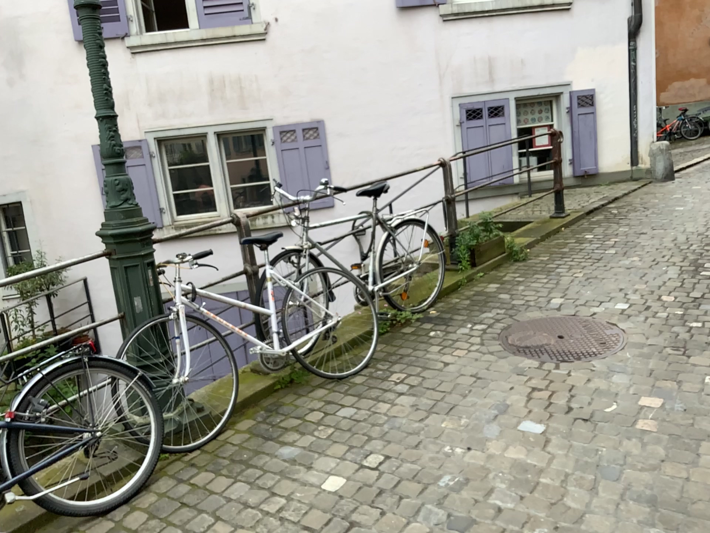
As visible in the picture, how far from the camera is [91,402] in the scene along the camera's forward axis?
257 cm

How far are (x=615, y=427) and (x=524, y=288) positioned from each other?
78.8 inches

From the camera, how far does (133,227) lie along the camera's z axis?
2871 millimetres

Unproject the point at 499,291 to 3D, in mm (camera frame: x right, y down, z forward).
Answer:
(1137, 187, 4512)

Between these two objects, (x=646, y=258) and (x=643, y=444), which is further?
(x=646, y=258)

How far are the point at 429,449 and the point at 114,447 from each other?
1479 millimetres

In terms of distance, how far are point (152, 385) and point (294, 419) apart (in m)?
0.72

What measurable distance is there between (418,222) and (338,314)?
967mm

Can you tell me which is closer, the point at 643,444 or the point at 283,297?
the point at 643,444

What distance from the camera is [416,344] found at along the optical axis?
3781 millimetres

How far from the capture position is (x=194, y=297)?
3.05 meters

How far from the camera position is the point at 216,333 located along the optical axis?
3125 millimetres

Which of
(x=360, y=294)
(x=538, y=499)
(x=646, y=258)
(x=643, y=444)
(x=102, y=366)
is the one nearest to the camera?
(x=538, y=499)

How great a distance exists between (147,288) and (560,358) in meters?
2.21

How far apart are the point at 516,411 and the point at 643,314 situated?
141cm

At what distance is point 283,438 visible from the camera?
287cm

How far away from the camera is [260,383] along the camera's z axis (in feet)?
11.3

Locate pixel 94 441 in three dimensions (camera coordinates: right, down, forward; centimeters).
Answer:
(-107, 73, 250)

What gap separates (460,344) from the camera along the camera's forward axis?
3.67 meters

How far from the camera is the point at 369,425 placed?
288 cm

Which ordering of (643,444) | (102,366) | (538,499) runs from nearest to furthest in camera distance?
1. (538,499)
2. (643,444)
3. (102,366)

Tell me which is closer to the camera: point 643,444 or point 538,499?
point 538,499

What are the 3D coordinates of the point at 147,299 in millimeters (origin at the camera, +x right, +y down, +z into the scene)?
(-975, 160, 2881)
